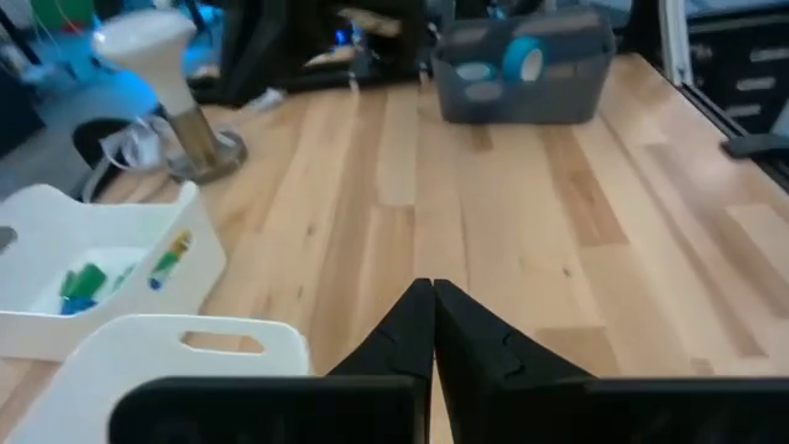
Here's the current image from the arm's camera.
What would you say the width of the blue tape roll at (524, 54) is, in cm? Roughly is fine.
~5 cm.
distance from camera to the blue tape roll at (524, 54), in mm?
~462 mm.
